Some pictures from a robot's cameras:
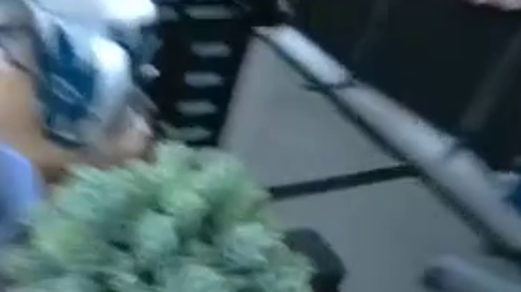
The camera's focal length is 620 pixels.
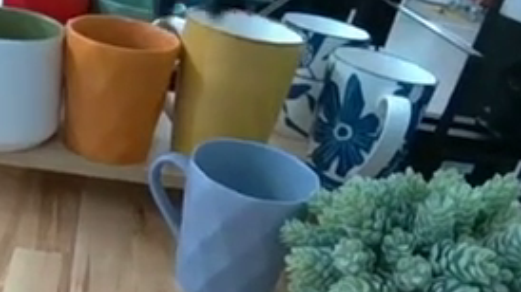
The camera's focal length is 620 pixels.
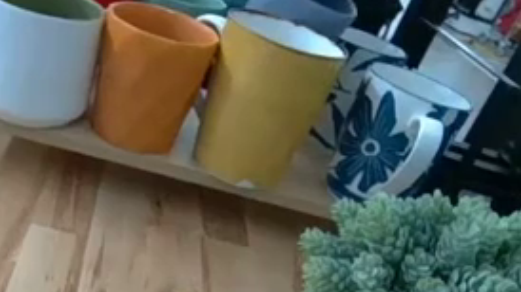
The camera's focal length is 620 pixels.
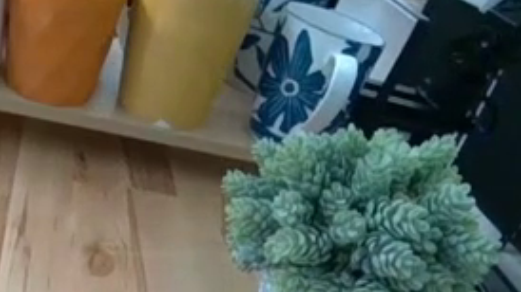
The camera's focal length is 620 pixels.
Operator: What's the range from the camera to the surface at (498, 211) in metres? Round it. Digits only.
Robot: 2.8
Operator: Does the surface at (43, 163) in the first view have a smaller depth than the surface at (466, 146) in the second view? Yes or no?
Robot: Yes.
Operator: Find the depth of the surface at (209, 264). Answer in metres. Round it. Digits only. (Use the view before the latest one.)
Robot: 0.5
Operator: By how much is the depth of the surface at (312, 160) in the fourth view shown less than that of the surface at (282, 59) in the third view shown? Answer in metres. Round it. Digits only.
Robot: 0.1
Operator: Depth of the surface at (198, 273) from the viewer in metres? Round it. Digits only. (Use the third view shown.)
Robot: 0.5
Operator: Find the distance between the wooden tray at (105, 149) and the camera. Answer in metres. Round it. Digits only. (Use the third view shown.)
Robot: 0.5
